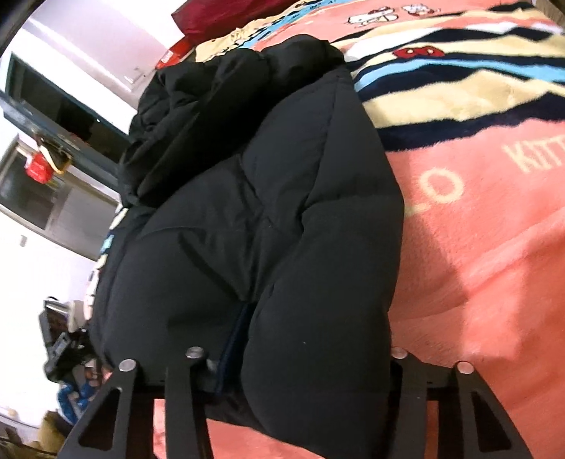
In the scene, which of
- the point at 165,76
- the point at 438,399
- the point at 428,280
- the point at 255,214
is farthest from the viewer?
the point at 165,76

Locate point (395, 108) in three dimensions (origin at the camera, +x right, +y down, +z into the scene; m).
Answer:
(0.093, -0.105, 0.165)

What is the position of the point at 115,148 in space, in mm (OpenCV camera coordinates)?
(-1332, -664, 1456)

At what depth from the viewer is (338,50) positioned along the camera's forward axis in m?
0.251

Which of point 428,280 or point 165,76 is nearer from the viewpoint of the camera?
point 428,280

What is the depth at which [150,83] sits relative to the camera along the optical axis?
0.843ft

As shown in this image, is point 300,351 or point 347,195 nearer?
point 300,351

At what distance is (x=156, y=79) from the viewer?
252 millimetres

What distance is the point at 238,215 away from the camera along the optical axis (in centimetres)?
14.8

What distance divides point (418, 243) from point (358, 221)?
3.4 cm

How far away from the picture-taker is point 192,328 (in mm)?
111

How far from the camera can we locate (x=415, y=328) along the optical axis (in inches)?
3.21

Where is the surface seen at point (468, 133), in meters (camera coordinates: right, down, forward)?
(0.135, -0.075, 0.124)

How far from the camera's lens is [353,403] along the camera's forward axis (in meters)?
0.050

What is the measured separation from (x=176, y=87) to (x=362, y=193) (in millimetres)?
243

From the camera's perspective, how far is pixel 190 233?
0.152 m

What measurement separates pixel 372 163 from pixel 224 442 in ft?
0.583

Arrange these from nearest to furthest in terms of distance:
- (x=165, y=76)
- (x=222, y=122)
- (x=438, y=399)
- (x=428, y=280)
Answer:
1. (x=438, y=399)
2. (x=428, y=280)
3. (x=222, y=122)
4. (x=165, y=76)

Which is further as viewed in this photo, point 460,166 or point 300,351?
point 460,166

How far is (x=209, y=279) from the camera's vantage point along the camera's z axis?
0.422 feet

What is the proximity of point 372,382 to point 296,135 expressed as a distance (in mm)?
149

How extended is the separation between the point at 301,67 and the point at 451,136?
0.638 ft

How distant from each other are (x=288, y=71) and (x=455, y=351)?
299 millimetres
